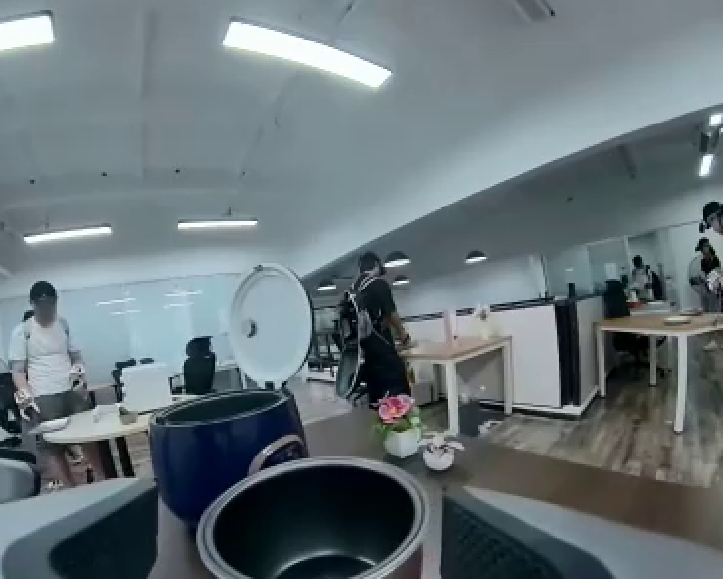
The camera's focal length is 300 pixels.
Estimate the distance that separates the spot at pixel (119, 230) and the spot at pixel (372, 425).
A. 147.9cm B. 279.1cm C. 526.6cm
C.
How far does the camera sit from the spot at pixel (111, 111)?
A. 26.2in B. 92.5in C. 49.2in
B.
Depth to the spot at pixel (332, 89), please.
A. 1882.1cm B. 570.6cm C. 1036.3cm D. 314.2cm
D.
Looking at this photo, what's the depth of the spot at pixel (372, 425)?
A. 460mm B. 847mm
B.
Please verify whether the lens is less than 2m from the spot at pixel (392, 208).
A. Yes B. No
B.
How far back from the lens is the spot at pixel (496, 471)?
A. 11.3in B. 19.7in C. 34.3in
B.
